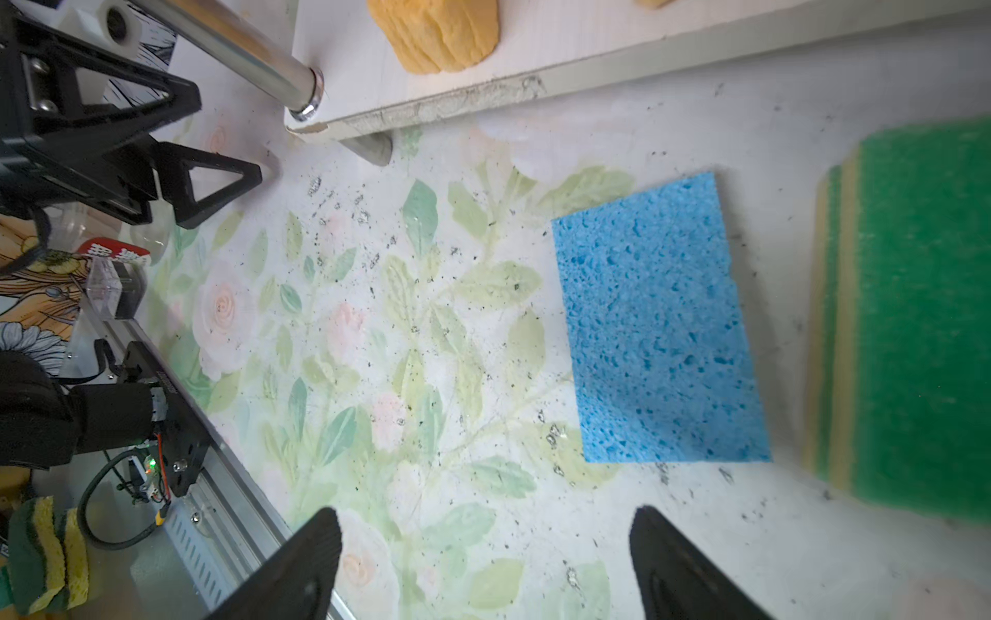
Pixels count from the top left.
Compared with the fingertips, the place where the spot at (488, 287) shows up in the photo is higher.
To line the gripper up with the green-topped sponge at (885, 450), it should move 5 in to the right and 0 in up.
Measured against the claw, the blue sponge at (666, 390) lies right.
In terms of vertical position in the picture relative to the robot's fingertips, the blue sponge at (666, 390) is further up.
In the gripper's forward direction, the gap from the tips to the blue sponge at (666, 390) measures 3 in.
